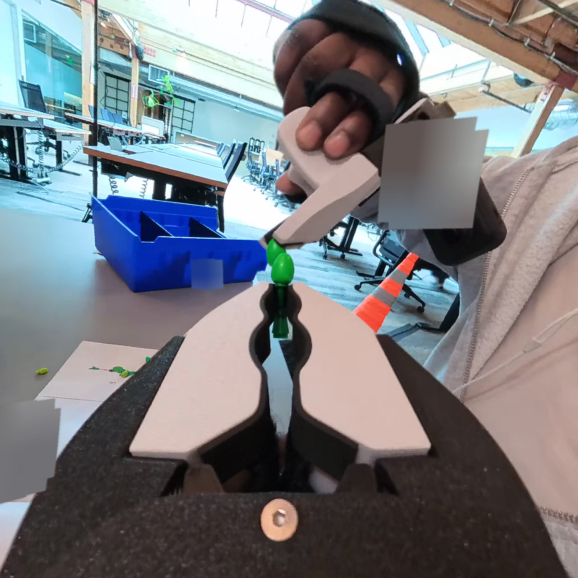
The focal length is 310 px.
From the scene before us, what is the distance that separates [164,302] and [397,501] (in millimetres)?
499

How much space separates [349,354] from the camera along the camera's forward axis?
87 millimetres

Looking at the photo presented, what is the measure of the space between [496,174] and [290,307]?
0.321 m

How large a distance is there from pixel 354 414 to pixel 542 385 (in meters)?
0.248

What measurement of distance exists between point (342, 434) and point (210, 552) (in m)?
0.033

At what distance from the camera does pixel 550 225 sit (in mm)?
262

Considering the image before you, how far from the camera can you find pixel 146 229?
0.631 metres

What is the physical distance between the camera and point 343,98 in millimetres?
153

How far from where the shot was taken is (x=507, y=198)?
30.9 centimetres

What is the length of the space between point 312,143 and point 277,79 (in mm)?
64

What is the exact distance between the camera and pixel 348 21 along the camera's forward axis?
17.7 centimetres

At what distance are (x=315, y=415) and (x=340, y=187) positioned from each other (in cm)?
10.4

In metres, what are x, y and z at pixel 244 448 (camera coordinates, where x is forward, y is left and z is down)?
(0.068, 0.010, 0.037)

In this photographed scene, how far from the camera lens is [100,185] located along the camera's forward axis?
168.39 inches

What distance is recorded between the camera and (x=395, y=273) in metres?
1.584

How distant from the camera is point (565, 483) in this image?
197 mm

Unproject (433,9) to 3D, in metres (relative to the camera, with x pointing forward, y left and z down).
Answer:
(3.832, -1.665, -3.226)

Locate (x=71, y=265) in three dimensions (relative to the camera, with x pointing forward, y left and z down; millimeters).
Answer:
(530, 379, -39)

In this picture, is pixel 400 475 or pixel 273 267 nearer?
pixel 400 475
